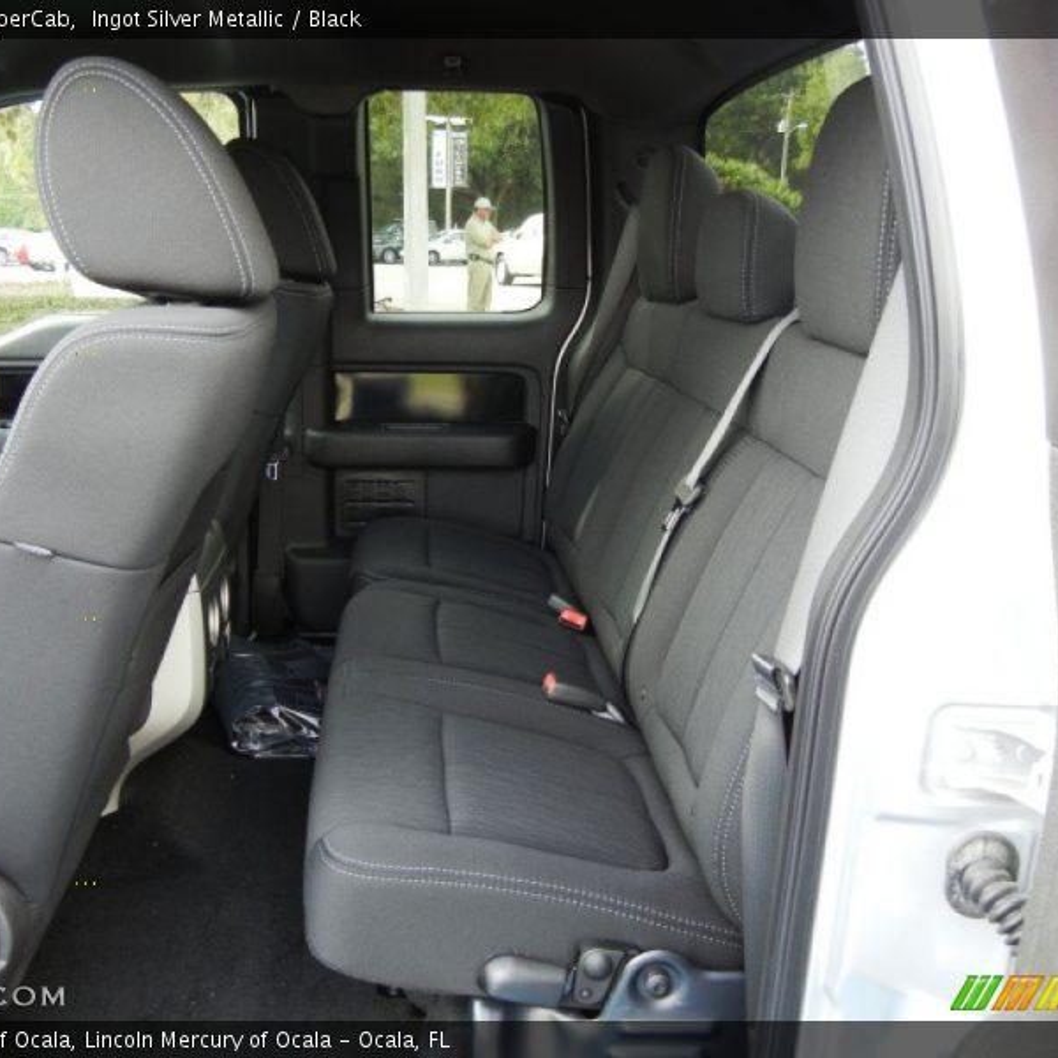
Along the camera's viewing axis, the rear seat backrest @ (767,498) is 218.1 cm out.
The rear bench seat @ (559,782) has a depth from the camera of 212.0 cm.
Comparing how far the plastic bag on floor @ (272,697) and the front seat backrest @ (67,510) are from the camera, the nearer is the front seat backrest.
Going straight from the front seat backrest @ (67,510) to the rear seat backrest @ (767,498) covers 81.1 cm.
